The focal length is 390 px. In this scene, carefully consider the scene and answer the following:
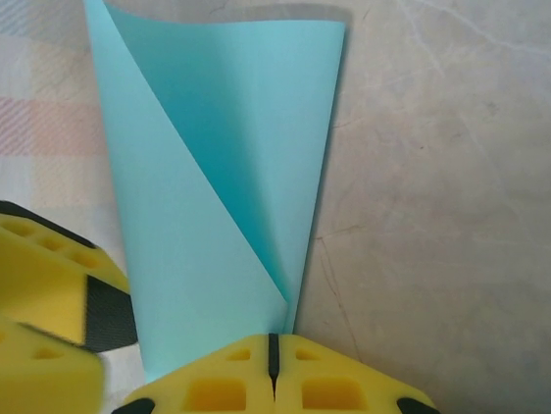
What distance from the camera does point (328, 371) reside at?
72 mm

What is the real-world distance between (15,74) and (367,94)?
35.0 centimetres

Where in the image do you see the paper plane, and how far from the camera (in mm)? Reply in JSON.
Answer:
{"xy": [224, 170], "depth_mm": 102}

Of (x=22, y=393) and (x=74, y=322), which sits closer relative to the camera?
(x=22, y=393)

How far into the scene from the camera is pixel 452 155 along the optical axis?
0.065m

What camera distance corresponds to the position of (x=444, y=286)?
0.067 meters

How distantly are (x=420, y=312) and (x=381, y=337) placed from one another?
0.035ft

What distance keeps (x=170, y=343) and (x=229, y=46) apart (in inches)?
3.53

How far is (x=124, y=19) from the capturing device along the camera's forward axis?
13.9 cm

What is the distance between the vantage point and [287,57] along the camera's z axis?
0.281ft

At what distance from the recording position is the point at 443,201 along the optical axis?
0.067 metres

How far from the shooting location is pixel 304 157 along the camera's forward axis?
0.086m

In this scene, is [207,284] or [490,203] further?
[207,284]

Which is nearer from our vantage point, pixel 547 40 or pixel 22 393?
pixel 547 40

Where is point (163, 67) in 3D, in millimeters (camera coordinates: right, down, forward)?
(-34, -42, 115)

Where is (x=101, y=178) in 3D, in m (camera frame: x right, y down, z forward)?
(-0.085, -0.014, 0.185)

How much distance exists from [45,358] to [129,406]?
1.45 inches

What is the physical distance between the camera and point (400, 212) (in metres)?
0.073
